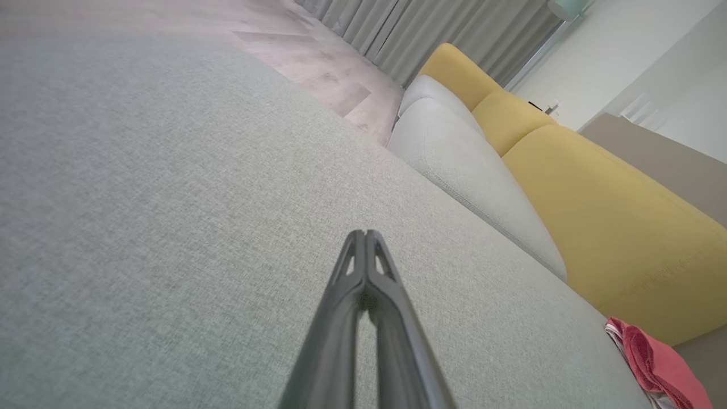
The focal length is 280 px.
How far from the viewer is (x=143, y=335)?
119 millimetres

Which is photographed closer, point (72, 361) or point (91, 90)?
point (72, 361)

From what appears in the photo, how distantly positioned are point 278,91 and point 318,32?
292.2cm

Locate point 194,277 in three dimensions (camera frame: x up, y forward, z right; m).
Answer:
(-0.032, 0.145, -0.089)

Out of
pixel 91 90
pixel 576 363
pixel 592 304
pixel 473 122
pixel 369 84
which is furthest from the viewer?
pixel 369 84

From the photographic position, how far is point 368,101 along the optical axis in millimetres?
2024

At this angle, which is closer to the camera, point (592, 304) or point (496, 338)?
point (496, 338)

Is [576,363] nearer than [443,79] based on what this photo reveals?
Yes

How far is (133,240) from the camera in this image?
0.457 feet

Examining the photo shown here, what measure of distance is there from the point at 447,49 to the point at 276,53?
5.489 feet

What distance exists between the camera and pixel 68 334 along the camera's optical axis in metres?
0.105

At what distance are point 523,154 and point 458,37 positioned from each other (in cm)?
240.1

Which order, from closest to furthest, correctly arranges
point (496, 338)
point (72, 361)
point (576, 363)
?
point (72, 361) → point (496, 338) → point (576, 363)

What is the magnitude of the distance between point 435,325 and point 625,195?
0.964 m

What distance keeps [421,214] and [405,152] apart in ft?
1.770

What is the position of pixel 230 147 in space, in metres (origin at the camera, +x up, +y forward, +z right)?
(0.056, 0.222, -0.108)

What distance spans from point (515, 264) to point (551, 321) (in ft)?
0.292

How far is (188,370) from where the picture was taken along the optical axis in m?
0.120

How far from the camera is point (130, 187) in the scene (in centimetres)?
15.5

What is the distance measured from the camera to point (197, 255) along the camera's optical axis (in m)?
0.152

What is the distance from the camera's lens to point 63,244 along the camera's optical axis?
0.122 m

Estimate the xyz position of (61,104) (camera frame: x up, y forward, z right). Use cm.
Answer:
(7.2, 16.6, -19.4)

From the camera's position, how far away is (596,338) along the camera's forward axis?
395 millimetres
